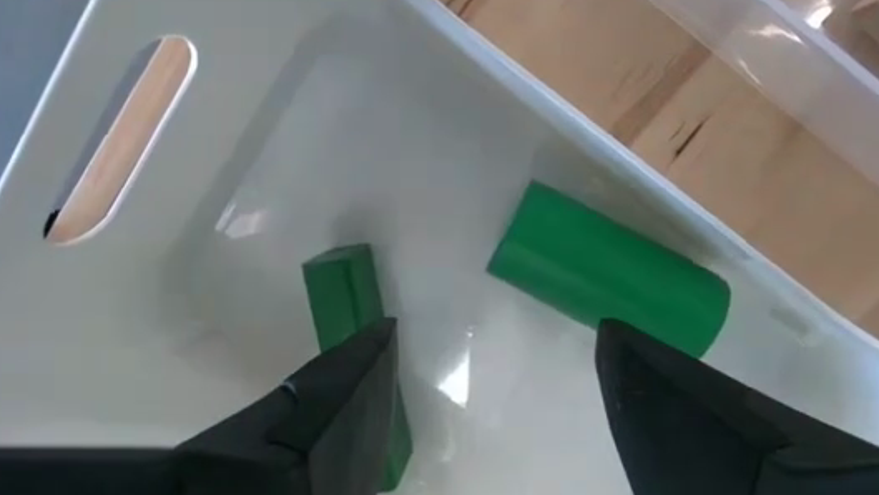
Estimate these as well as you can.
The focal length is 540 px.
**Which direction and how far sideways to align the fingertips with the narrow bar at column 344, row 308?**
left by 4.3cm

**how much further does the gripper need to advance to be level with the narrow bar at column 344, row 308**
about 4.7cm

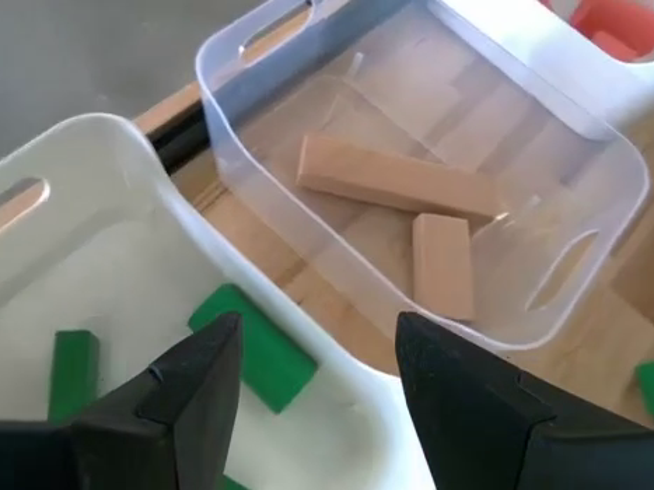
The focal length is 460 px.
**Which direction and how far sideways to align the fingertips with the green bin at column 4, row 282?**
left by 14.8cm

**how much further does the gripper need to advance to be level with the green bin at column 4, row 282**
about 10.6cm

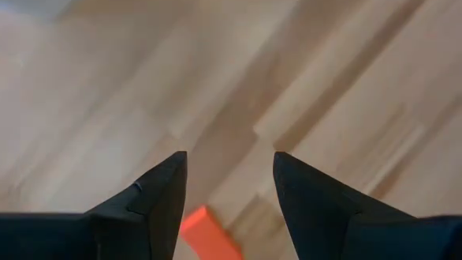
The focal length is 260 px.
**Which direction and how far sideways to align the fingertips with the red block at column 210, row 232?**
left by 1.1cm

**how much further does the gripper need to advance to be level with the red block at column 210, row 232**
about 7.5cm

